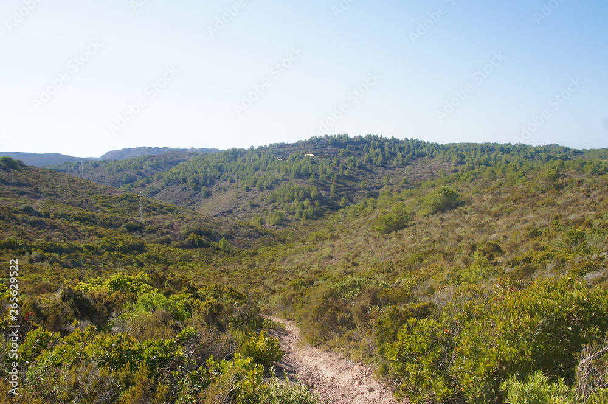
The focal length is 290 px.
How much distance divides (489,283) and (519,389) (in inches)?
179

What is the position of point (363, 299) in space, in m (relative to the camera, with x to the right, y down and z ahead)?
(1.42, 2.30, 6.87)

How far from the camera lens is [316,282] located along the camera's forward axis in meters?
12.4

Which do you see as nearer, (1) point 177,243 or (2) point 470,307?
(2) point 470,307

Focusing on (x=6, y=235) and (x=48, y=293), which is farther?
(x=6, y=235)

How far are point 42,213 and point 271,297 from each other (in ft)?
92.9

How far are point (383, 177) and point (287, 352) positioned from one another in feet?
250

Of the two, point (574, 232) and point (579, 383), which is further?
point (574, 232)

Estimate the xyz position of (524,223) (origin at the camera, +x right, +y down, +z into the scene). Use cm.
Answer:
(1165, 114, 1533)

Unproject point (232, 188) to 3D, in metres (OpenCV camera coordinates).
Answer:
(-19.19, -3.67, 77.88)

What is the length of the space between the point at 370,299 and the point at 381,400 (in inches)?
102

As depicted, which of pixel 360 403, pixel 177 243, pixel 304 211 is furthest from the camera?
pixel 304 211

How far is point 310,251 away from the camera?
28.5 meters

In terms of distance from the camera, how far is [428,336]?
3.73m

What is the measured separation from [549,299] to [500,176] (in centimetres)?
4048

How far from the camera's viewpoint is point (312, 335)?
6602mm

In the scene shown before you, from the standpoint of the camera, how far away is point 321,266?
2089 cm

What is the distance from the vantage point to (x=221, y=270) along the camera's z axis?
24.7 meters

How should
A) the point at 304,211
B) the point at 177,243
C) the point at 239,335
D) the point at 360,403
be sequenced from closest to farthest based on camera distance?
the point at 360,403
the point at 239,335
the point at 177,243
the point at 304,211

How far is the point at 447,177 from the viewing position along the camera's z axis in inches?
1847

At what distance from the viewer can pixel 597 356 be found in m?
3.10

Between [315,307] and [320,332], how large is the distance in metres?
0.65

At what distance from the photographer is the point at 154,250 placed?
2747 centimetres
